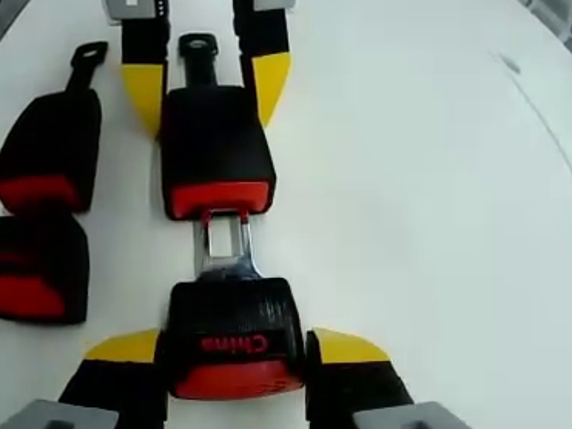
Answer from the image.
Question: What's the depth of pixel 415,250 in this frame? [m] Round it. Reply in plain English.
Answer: It's 0.18m away.

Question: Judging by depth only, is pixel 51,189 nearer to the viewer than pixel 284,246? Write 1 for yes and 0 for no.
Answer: 1

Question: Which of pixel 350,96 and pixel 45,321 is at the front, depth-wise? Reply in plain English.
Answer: It's pixel 45,321.

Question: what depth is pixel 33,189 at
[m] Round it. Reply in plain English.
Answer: It's about 0.11m away.

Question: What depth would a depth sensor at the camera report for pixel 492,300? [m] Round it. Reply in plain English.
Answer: Looks like 0.17m.

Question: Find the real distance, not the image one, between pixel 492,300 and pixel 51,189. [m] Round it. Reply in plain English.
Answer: About 0.25m, straight-line.

